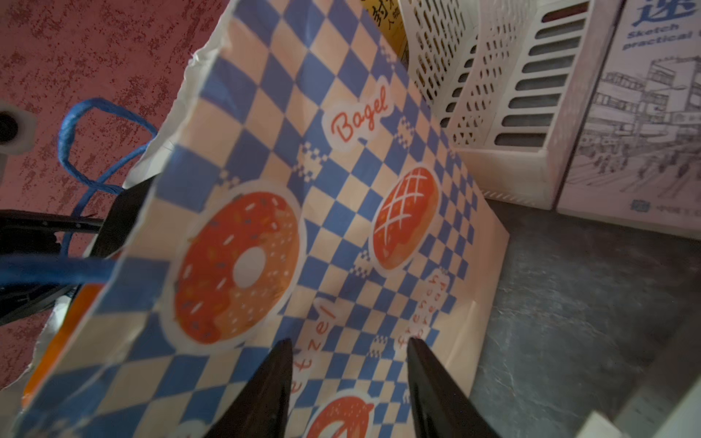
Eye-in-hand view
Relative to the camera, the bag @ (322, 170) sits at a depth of 3.6 in.
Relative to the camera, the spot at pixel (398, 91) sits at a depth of 4.2 in.
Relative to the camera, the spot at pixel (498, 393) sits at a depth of 8.2 in.
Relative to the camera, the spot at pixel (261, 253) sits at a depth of 3.3 in.
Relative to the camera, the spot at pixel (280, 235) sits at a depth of 3.4 in.
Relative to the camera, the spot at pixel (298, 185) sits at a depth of 3.4 in.
